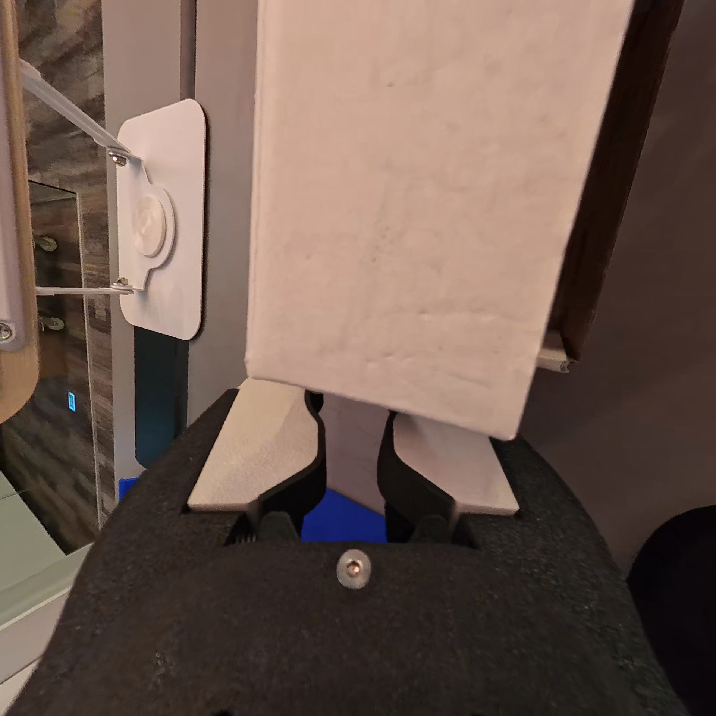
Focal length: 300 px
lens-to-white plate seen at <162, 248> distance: 31.5 cm
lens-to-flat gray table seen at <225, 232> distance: 27.8 cm
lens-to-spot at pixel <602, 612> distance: 4.8 cm
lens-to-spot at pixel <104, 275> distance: 191.9 cm
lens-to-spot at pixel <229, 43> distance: 25.1 cm
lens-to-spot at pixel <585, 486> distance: 16.1 cm
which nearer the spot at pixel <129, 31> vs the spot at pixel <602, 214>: the spot at pixel <602, 214>
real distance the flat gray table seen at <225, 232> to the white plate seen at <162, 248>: 9.0 cm
